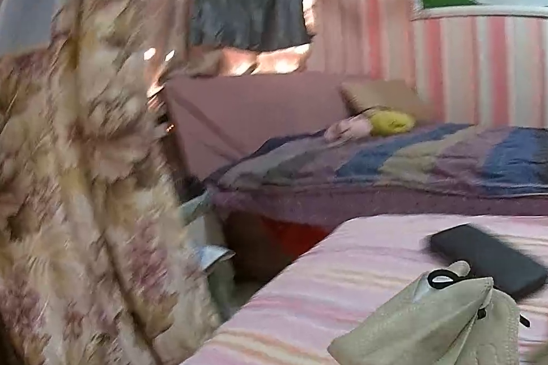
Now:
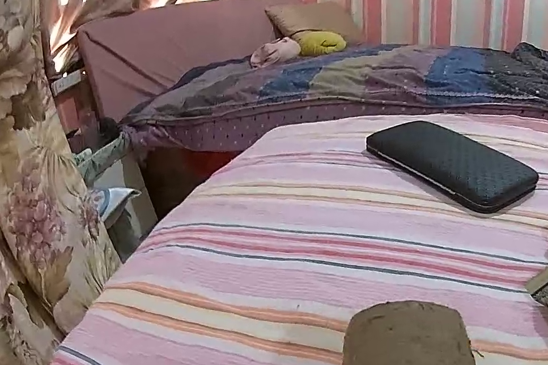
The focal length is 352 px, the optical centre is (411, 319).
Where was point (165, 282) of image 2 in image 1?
[273, 334]
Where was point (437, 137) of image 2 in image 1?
[480, 240]
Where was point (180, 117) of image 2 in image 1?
[262, 186]
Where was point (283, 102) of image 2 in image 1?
[357, 185]
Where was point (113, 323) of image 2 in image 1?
[231, 357]
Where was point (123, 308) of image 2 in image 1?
[238, 347]
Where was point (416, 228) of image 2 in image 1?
hidden
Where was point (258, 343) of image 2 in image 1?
out of view
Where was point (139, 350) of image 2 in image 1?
out of view
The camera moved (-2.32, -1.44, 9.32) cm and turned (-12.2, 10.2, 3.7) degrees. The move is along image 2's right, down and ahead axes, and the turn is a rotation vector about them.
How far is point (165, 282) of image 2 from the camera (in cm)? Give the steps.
Match in image 1: (273, 334)
Lens distortion: too large to triangulate
Estimated depth ≈ 18.3 cm
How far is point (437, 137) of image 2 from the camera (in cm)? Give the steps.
Match in image 1: (480, 240)
Lens distortion: too large to triangulate
Estimated depth ≈ 29.6 cm
